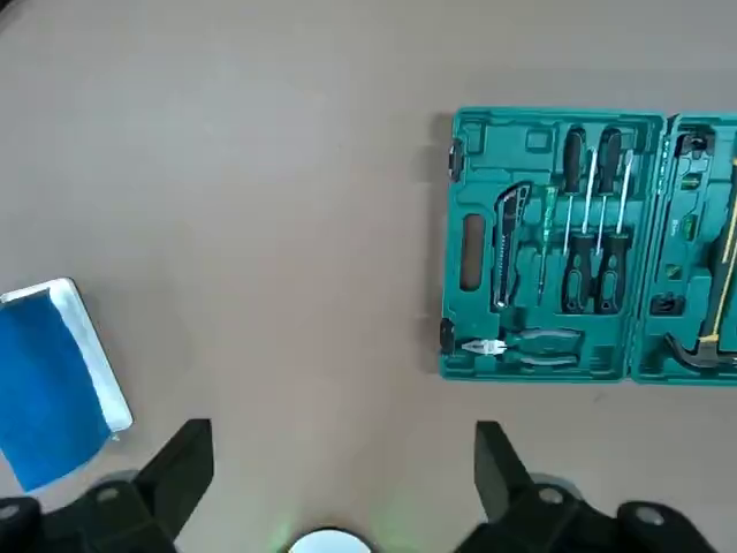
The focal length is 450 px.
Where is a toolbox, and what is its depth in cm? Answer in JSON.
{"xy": [592, 242], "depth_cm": 56.9}
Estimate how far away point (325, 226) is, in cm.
59.6
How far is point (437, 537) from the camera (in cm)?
70.8
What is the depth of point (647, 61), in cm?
54.1
